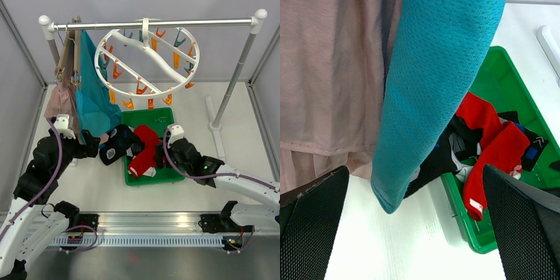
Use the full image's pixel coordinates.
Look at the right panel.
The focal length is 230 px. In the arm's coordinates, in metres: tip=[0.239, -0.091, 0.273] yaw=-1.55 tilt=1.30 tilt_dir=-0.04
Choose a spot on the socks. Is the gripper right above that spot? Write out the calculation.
Socks: pixel (495, 150)
Going straight down, the gripper lands at: (382, 213)
Gap right in the picture: about 0.195 m
Gap up in the picture: about 0.108 m
Picture right, in the arm's axes = (cos(yaw), sin(yaw)) = (cos(-1.55), sin(-1.55)) = (0.021, -1.000)
Picture up, in the arm's axes = (-sin(yaw), cos(yaw)) = (1.000, 0.021)
Move = gap right * picture right + gap up * picture up = 0.195 * (0.021, -1.000) + 0.108 * (1.000, 0.021) = (0.112, -0.193) m
New position = tip + move = (0.239, -0.091) + (0.112, -0.193) = (0.351, -0.284) m
Distance to move = sqrt(0.112^2 + (-0.193)^2) = 0.223 m
Lined up (within 0.02 m)? 0.223 >= 0.02, so no
